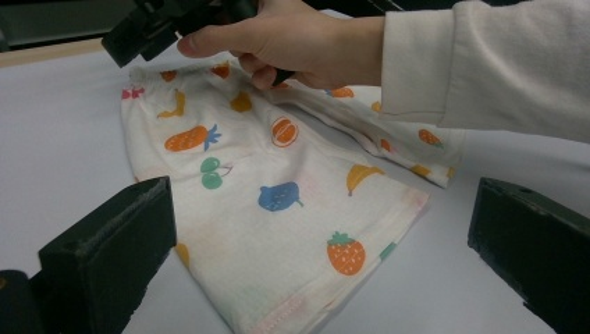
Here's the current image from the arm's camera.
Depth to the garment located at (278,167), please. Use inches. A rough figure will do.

It's about 9 in away.

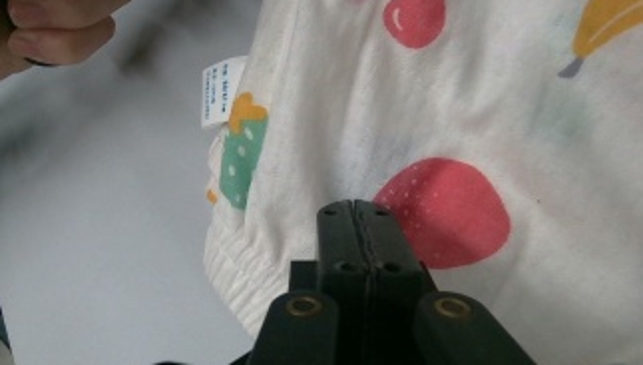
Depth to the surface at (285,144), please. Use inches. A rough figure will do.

It's about 4 in away.

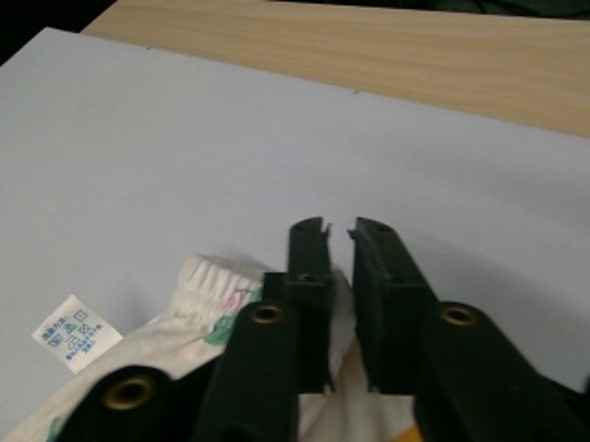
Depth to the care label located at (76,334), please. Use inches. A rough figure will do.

It's about 6 in away.

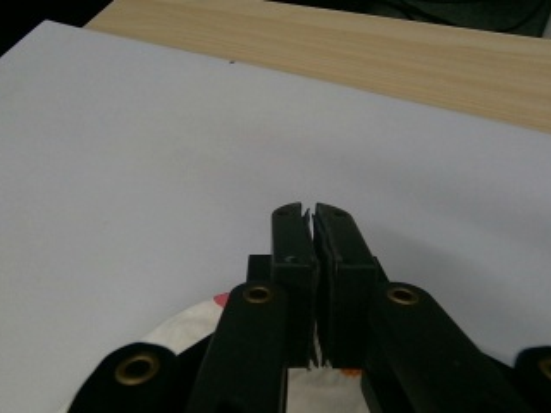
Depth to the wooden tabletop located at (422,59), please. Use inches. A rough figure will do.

It's about 9 in away.

